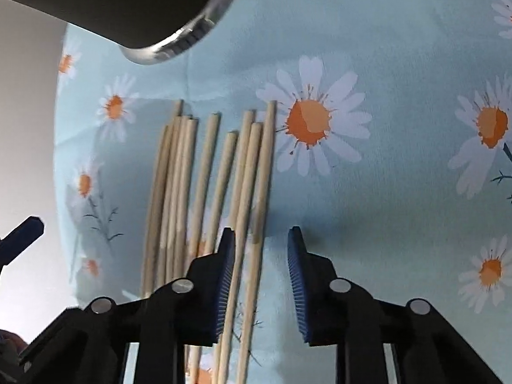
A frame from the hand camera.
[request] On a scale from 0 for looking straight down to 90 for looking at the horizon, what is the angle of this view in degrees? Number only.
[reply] 22
